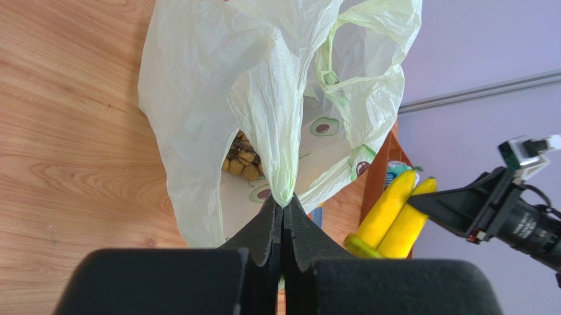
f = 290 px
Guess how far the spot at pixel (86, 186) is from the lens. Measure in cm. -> Estimated at 28.3 centimetres.
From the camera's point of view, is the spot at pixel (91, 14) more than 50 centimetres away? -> No
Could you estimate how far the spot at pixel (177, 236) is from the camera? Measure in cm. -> Somewhere near 35.0 centimetres.
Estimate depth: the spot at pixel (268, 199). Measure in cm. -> Roughly 12.7 centimetres from the viewpoint.
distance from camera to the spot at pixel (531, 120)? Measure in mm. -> Looks like 805 millimetres.
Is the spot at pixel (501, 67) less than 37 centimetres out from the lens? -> No
